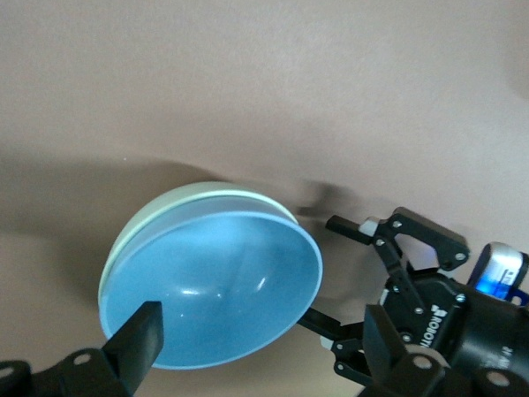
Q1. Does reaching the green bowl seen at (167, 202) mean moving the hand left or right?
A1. Left for the green bowl seen at (167, 202).

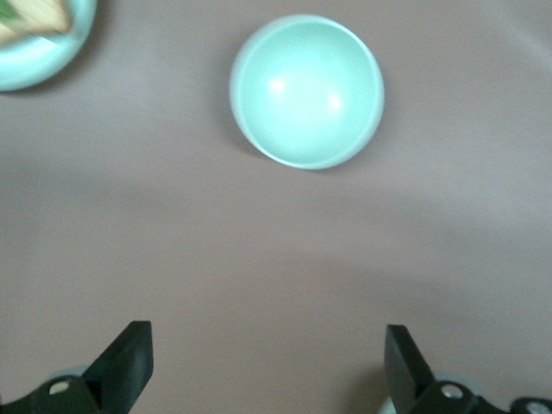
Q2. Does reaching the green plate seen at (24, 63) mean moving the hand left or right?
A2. Left for the green plate seen at (24, 63).

